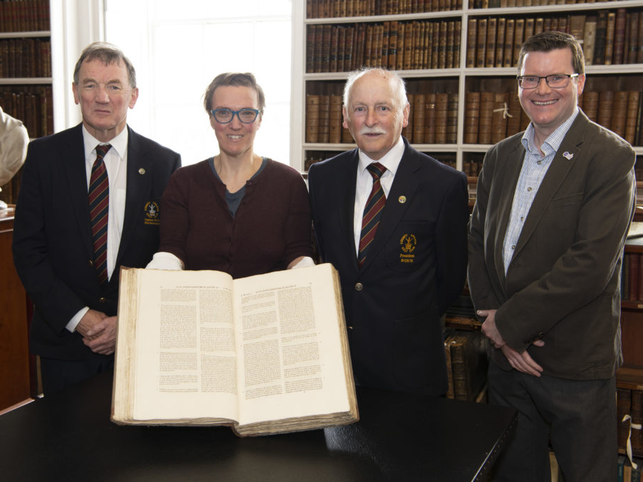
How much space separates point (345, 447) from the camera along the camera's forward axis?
3.43 ft

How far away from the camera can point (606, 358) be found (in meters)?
1.69

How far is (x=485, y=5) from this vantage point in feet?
11.5

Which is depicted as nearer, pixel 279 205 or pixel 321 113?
pixel 279 205

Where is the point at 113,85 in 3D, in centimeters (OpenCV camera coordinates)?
(-63, -47, 178)

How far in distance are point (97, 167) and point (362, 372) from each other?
103 centimetres

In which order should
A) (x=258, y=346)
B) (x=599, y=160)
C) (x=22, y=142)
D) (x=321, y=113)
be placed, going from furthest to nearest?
(x=321, y=113) → (x=22, y=142) → (x=599, y=160) → (x=258, y=346)

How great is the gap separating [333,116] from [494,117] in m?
1.02

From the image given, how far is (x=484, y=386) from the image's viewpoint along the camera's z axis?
105 inches

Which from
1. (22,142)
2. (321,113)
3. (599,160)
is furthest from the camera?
(321,113)

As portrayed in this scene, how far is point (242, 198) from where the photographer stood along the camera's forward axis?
65.6 inches

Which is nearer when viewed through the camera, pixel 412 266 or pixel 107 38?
pixel 412 266

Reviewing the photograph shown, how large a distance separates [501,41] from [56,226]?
9.09ft

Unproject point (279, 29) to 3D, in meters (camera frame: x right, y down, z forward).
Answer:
(-0.33, -1.66, 4.60)

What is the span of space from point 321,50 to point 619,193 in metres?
2.64

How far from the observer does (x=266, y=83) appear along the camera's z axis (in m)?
4.70

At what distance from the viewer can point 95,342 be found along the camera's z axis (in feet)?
5.60

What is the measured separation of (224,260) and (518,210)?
0.88m

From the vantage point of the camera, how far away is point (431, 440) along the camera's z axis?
108cm

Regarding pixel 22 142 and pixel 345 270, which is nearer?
pixel 345 270

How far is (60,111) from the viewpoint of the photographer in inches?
168

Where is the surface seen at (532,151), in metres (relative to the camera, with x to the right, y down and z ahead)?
(0.63, -0.27, 1.79)

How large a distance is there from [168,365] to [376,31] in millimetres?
3134
